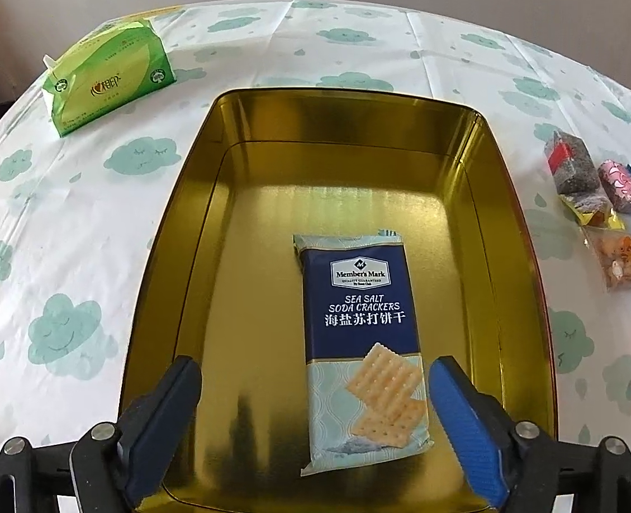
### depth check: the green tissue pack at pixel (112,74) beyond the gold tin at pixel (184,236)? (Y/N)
Y

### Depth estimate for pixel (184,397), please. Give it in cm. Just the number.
9.3

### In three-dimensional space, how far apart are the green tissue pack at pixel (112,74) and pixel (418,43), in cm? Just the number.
33.8

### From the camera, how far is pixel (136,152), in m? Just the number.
0.246

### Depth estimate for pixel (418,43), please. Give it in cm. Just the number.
34.4

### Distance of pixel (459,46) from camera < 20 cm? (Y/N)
N

